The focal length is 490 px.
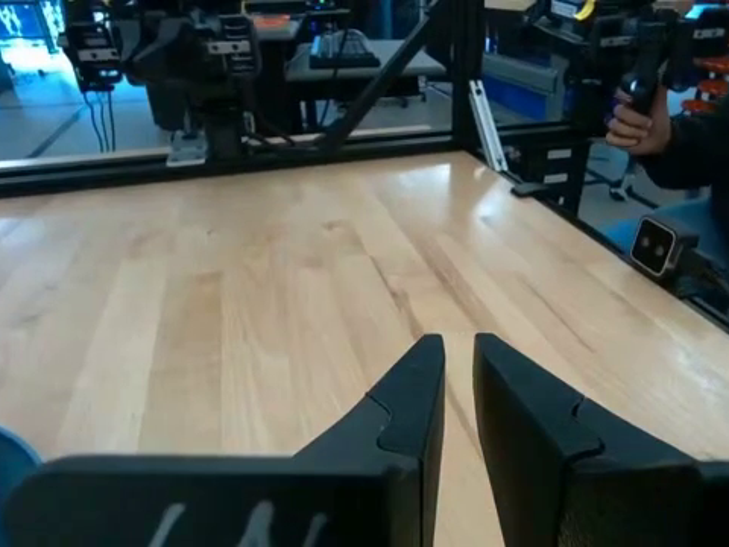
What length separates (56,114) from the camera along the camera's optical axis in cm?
386.0

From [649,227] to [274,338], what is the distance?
0.338 m

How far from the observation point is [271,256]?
49.7cm

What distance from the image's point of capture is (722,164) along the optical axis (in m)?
0.591

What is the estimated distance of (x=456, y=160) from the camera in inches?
28.25

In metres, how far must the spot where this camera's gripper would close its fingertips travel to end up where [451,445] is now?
0.195

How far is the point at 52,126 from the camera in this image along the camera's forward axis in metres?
3.588

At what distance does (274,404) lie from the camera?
32.2cm

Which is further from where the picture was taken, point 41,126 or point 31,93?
point 31,93

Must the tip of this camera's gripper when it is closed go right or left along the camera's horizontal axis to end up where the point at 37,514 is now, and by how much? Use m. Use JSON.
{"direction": "left", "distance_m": 0.045}

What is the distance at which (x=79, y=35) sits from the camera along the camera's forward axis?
0.498 m

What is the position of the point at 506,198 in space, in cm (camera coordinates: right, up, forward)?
(17.6, 9.3, 59.4)

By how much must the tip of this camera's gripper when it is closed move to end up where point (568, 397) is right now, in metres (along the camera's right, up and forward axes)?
(0.009, 0.002, -0.036)

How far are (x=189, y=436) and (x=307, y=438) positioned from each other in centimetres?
7.1

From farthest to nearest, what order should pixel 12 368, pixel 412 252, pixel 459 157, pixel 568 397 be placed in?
pixel 459 157
pixel 412 252
pixel 12 368
pixel 568 397

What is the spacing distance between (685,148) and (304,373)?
22.02 inches

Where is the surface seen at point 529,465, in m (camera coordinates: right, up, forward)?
(0.025, -0.029, 0.071)

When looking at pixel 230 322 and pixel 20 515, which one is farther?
pixel 230 322

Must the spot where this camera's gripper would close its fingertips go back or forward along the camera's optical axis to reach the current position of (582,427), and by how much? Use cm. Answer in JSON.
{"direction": "back", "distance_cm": 4.5}

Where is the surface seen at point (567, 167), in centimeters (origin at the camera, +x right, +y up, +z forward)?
(30.7, 16.0, 71.8)

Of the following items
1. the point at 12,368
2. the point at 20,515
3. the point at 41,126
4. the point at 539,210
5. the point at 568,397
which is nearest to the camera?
the point at 20,515

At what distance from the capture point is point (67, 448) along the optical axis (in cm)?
30.2

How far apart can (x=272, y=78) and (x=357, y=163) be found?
1.317 feet

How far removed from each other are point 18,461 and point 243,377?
0.408 ft

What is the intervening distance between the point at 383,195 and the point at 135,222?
0.286 m

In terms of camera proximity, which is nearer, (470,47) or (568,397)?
(568,397)

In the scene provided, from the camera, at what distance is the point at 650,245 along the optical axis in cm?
41.5
